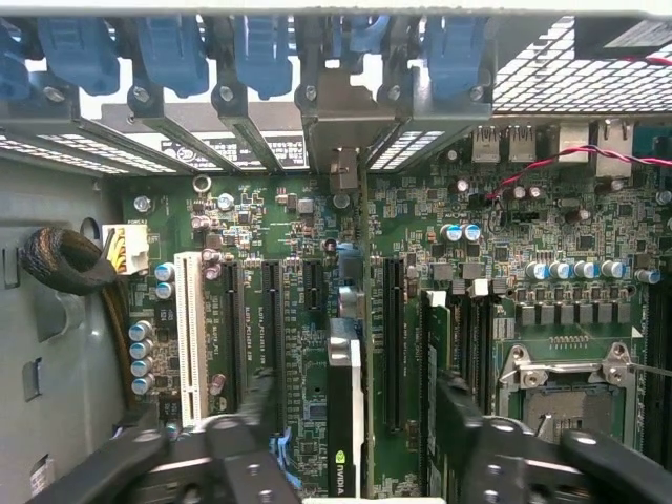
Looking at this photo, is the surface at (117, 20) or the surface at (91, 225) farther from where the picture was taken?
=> The surface at (91, 225)
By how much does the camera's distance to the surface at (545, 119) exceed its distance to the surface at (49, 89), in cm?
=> Roughly 8.3 cm
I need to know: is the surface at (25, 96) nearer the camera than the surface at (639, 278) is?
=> Yes
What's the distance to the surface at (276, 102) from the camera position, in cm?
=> Roughly 21.1 cm
